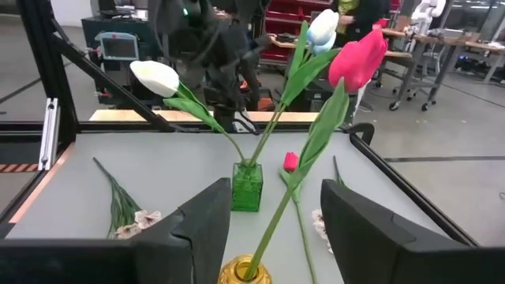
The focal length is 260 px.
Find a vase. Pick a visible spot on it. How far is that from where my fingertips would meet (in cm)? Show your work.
Where the fingertips would meet: at (278, 186), depth ≈ 10.9 cm
Vase: at (248, 174), depth ≈ 42.9 cm
Forward = object depth - fingertip depth = 42.9 - 10.9 = 32.0 cm
Right of the fingertips ≈ -2.0 cm
Down from the fingertips ≈ 3.5 cm
Distance = √(forward² + right² + down²) = √(32.0² + (-2.0)² + 3.5²) = 32.3 cm
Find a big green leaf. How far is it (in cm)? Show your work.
Pixel: (308, 72)
Edges: (280, 99), (326, 52)
Span in pixels = √((326 - 280)² + (99 - 52)²) = 66 px
True span ≈ 9.4 cm
Depth = focal length · true span / span in pixels = 260 · 9.4 / 66 = 37.0 cm
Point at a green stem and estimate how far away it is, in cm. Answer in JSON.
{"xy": [297, 205], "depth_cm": 47.6}
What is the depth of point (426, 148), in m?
2.58
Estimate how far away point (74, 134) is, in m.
0.58
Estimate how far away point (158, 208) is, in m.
0.44
